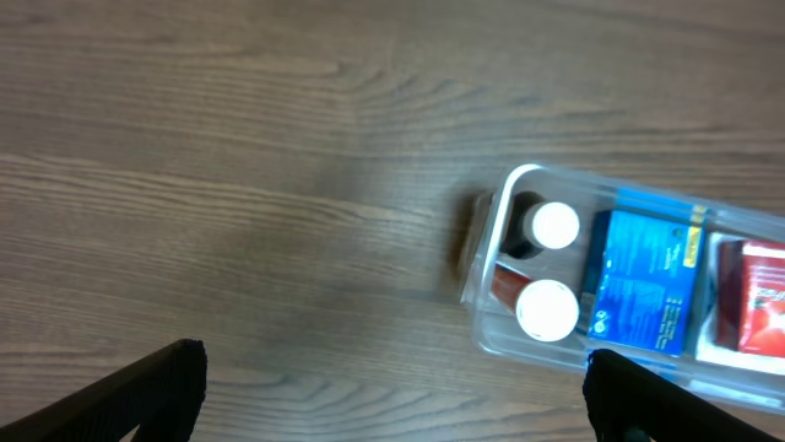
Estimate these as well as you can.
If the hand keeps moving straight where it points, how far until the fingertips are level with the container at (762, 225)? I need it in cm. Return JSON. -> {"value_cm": 18.6}
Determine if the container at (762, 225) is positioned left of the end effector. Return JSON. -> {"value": false}
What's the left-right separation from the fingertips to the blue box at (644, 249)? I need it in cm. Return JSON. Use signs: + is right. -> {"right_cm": 21.3}
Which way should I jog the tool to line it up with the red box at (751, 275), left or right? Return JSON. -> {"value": "right"}
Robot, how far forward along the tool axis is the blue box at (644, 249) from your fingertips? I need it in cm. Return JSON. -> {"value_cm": 22.1}
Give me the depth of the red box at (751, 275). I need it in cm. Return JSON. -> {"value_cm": 30.3}
